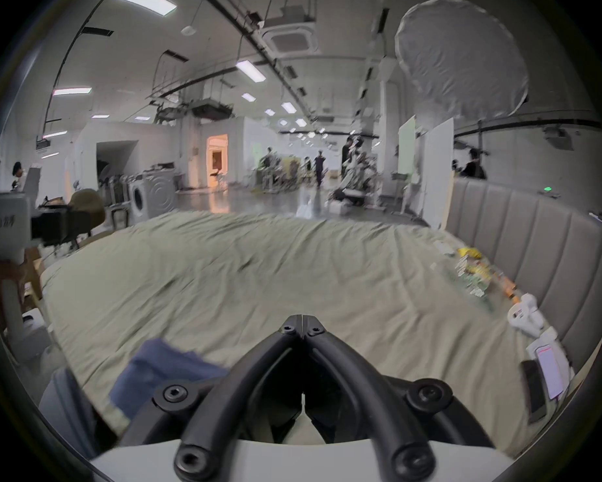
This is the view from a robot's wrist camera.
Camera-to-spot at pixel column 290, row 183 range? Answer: 6.3 m
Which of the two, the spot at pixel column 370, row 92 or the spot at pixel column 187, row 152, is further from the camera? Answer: the spot at pixel column 187, row 152
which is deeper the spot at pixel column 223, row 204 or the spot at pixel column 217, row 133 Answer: the spot at pixel column 217, row 133
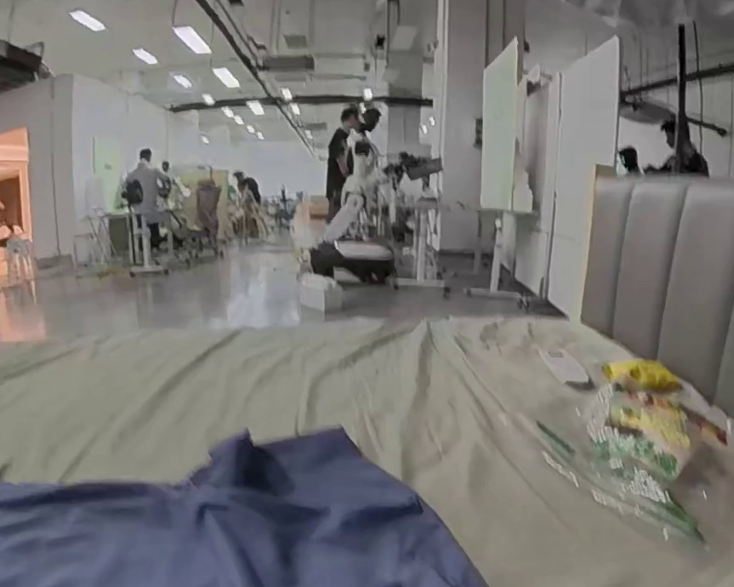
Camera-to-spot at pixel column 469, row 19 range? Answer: 5.5 m
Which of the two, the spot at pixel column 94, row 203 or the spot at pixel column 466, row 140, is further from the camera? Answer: the spot at pixel column 94, row 203
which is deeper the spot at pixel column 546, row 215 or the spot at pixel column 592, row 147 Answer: the spot at pixel column 546, row 215
